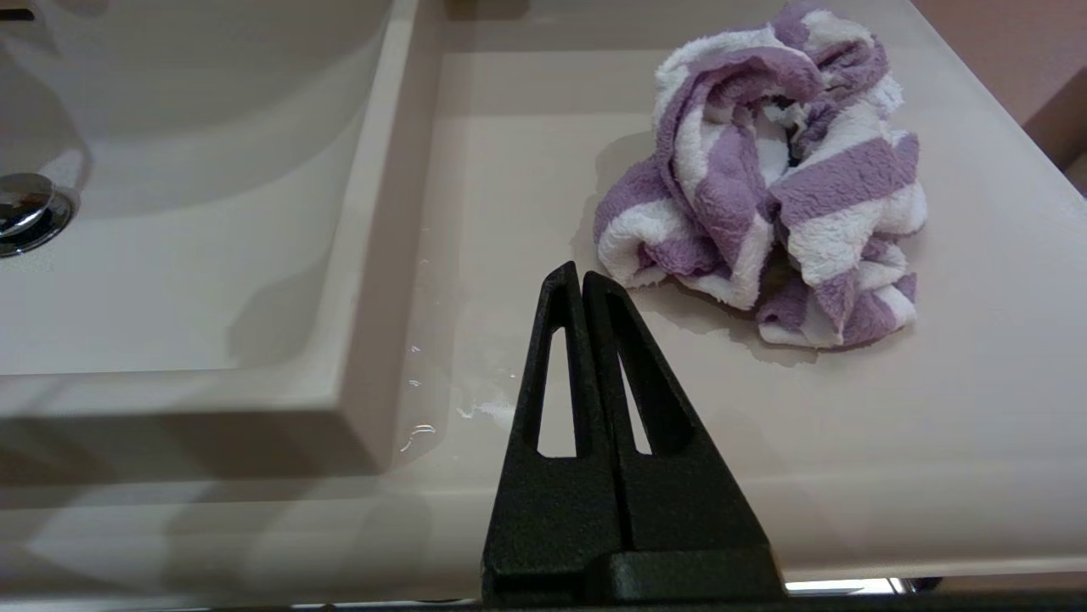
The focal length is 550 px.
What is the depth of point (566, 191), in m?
0.306
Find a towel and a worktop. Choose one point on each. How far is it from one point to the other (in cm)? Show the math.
Towel: pixel (763, 195), depth ≈ 23.1 cm
Worktop: pixel (977, 358), depth ≈ 23.5 cm
Difference across the image ≈ 11.8 cm
Depth difference = 23.5 − 23.1 = 0.4 cm
Distance = √(difference across the image² + depth difference²) = √(11.8² + 0.4²) = 11.8 cm
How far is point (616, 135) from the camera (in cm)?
32.9
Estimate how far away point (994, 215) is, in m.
0.282
